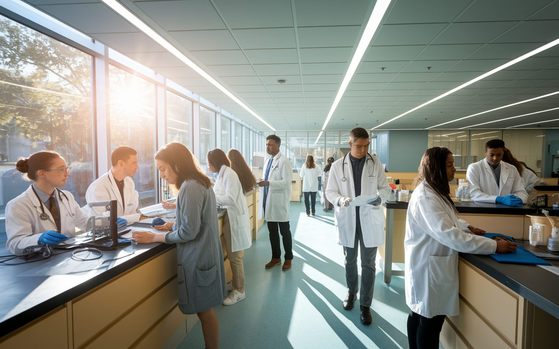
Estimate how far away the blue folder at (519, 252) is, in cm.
141.4
